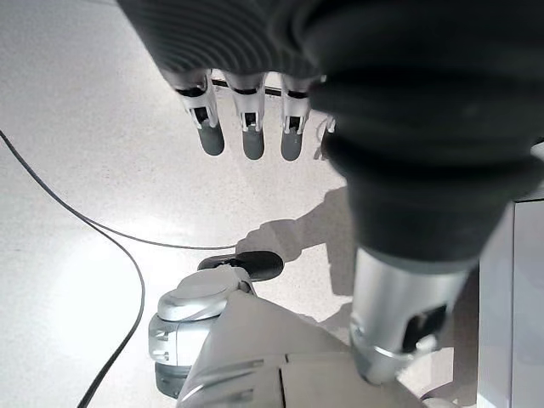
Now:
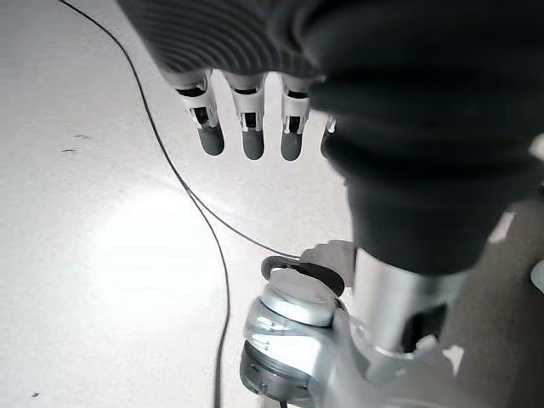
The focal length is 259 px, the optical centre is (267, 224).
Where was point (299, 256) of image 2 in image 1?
[232, 249]
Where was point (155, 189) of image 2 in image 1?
[56, 236]
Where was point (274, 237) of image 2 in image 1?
[201, 240]
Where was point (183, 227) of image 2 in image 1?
[102, 264]
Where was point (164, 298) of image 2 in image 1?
[109, 342]
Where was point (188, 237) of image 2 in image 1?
[111, 272]
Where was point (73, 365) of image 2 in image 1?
out of view
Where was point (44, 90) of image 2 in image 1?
out of view
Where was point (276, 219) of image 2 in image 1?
[198, 222]
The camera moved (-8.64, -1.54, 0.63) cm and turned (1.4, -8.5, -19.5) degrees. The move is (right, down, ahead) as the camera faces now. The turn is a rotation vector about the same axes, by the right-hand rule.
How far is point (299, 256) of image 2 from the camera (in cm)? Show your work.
In image 1: (232, 249)
Lens distortion: small
With the camera's turn undone = (232, 249) rotated by (-1.4, 8.5, 19.5) degrees = (263, 248)
Parallax in x = 263 - 299 = -36 px
Pixels from centre = 263 - 267 = -4 px
Depth = (focal length * move right - pixels from centre * move ahead) / parallax = (259 * (-8.64) - (-4) * 0.63) / (-36) = (-2237.76 - (-2.52)) / (-36) = -2235.24 / (-36) = 62.1 cm
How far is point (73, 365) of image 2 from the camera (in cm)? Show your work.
In image 1: out of view, so can't triangulate
Depth by eye ≈ 64.0 cm
